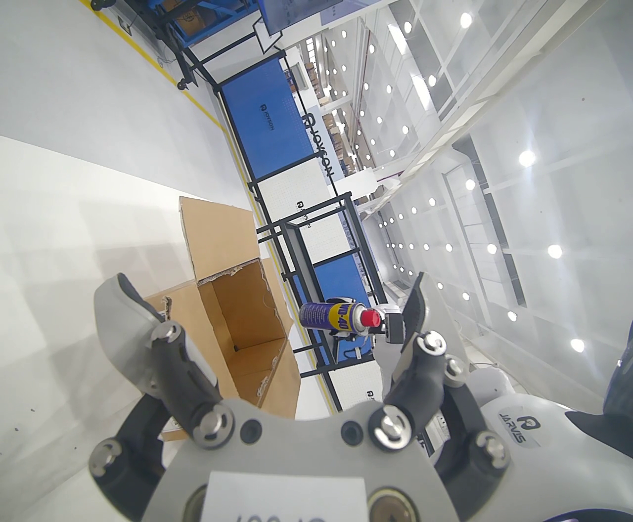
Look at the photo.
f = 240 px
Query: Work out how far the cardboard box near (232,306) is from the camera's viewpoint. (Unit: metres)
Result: Approximately 0.65 m
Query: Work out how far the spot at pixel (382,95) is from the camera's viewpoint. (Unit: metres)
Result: Approximately 4.89 m
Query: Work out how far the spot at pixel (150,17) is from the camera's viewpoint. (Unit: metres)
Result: Approximately 1.76 m
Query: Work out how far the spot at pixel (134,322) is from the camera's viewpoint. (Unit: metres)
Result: Approximately 0.08 m
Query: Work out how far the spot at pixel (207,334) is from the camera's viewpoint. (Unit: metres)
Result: Approximately 0.32 m
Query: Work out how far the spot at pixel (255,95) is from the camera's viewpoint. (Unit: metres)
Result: Approximately 3.24 m
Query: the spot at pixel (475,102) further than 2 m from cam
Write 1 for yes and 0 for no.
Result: 1
